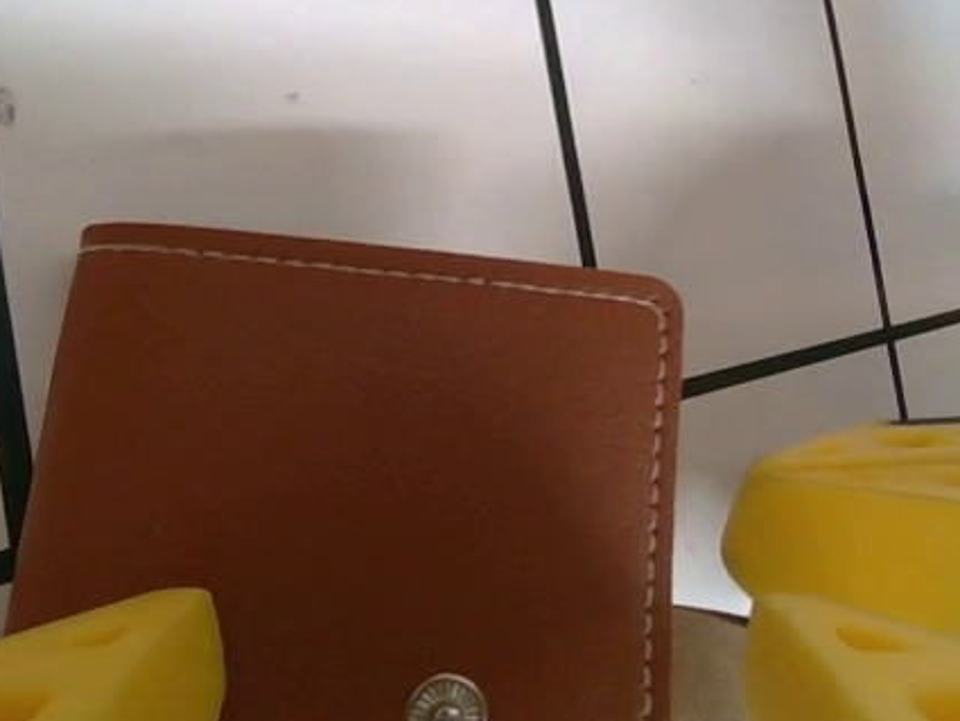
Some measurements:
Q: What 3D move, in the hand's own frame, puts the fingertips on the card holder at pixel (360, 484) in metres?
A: left: 0.013; up: 0.012; forward: 0.010
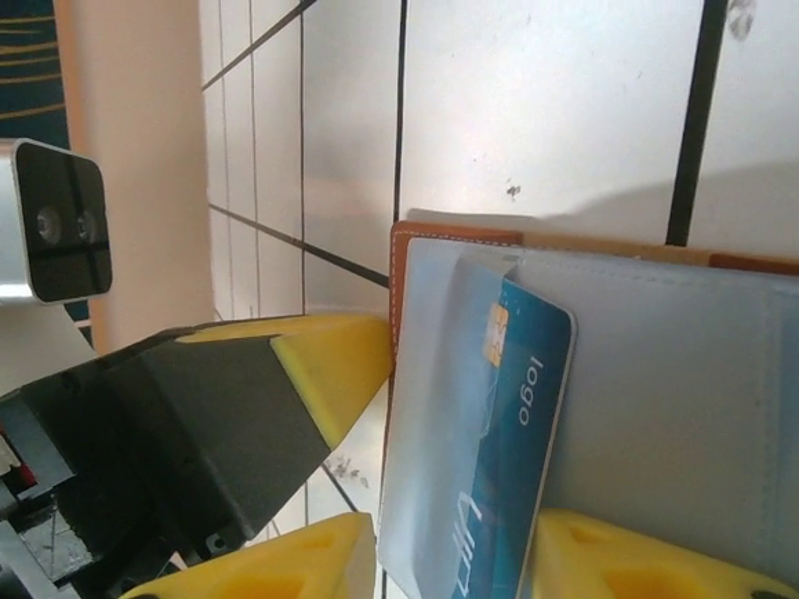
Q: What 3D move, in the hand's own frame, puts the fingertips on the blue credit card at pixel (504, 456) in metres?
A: right: 0.010; up: 0.005; forward: 0.015
